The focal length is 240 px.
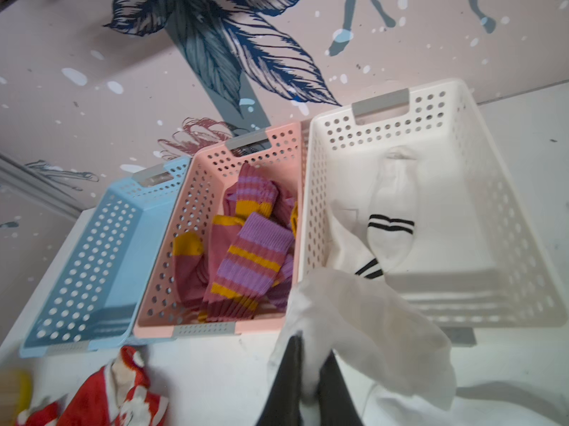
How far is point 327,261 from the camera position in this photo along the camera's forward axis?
12.22 inches

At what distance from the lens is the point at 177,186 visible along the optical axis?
51.7 cm

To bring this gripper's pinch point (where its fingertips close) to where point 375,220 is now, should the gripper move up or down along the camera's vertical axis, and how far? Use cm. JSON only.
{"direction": "up", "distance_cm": 4.1}

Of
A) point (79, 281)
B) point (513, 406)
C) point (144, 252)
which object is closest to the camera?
point (513, 406)

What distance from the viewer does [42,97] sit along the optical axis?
48.8 cm

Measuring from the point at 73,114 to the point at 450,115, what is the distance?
26.86 inches

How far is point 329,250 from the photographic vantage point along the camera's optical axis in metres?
0.317

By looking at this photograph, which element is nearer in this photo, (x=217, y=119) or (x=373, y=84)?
(x=373, y=84)

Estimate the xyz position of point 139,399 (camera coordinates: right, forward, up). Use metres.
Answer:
(-0.174, 0.310, -0.212)

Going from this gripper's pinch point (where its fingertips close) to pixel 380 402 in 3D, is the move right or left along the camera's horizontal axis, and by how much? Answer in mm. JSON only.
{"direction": "right", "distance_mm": 85}

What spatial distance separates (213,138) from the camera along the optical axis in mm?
523

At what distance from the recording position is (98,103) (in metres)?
0.487

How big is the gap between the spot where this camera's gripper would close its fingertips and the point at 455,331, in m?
0.146

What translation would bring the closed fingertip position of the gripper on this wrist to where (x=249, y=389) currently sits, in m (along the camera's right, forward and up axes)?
(-0.050, 0.198, -0.148)

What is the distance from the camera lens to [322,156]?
379 mm

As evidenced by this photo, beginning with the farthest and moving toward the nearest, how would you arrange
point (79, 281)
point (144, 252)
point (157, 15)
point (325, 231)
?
1. point (144, 252)
2. point (79, 281)
3. point (157, 15)
4. point (325, 231)

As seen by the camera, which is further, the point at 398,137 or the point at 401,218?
the point at 398,137

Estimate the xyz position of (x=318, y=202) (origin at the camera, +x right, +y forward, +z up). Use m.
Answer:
(0.048, 0.328, 0.014)

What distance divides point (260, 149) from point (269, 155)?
1.9 centimetres

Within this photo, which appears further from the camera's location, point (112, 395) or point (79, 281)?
point (79, 281)

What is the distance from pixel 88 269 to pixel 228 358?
1.048 feet

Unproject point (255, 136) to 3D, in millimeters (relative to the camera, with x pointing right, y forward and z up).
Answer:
(-47, 415, 123)

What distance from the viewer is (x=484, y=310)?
23.0 cm

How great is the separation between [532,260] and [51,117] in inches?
30.80

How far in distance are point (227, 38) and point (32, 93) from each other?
1.286 feet

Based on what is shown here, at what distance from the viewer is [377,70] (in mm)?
384

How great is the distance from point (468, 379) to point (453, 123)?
0.976ft
